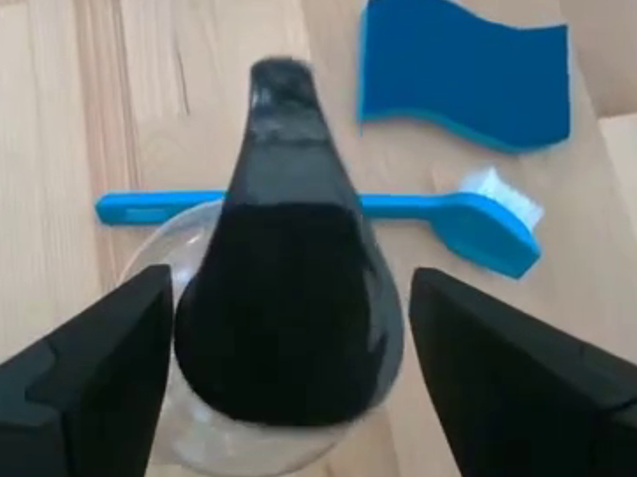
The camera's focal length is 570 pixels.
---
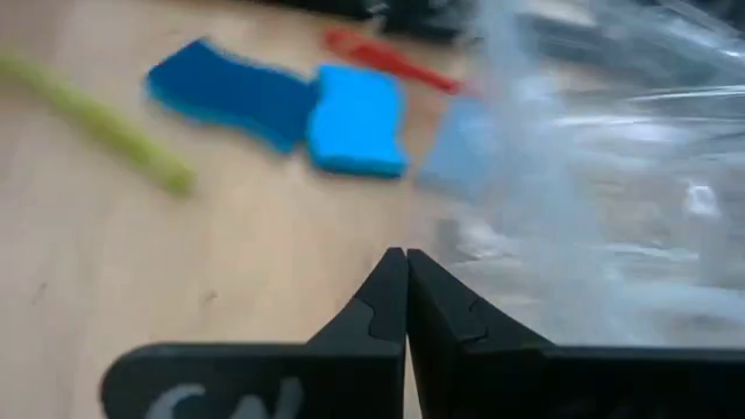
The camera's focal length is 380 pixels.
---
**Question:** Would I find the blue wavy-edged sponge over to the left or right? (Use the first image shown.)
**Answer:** right

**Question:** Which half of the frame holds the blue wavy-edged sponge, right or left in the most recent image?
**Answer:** left

